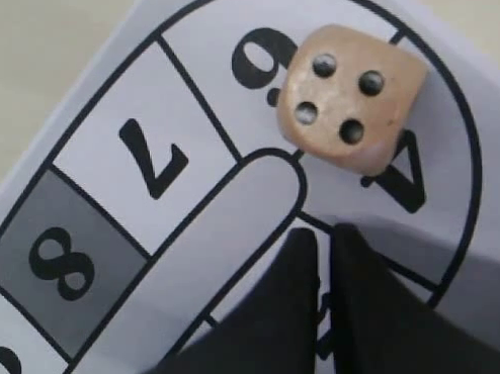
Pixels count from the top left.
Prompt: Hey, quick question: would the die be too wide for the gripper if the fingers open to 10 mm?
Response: Yes.

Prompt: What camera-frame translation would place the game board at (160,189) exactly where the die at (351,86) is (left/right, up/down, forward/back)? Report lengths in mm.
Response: Right: 55 mm, up: 27 mm, back: 44 mm.

